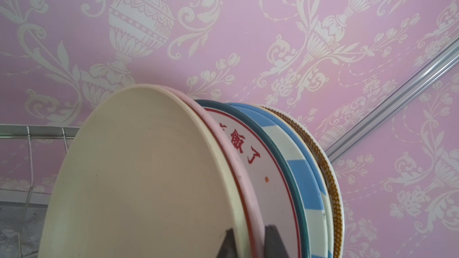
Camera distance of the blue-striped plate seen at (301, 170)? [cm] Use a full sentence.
The blue-striped plate seen at (301, 170) is at a depth of 17.6 centimeters.

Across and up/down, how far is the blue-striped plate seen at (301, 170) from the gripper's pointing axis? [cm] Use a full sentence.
The alignment correction needed for the blue-striped plate seen at (301, 170) in the gripper's frame is 3.9 centimeters right and 2.9 centimeters down.

